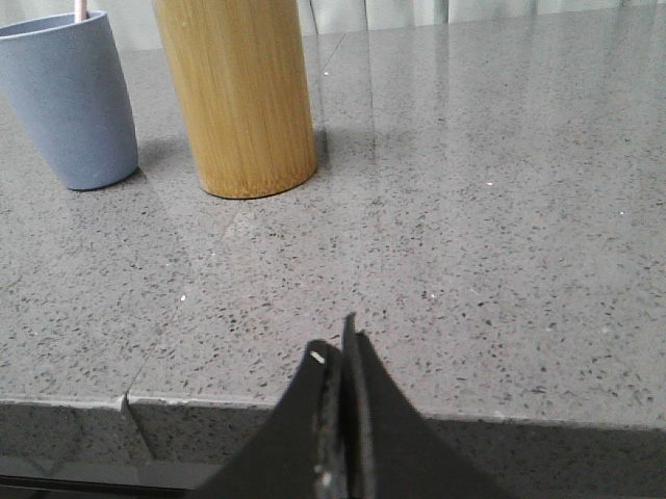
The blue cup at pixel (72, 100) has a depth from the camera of 32 centimeters.
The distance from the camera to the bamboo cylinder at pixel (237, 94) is 29 centimeters.
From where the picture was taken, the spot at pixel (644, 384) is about 17 centimeters away.
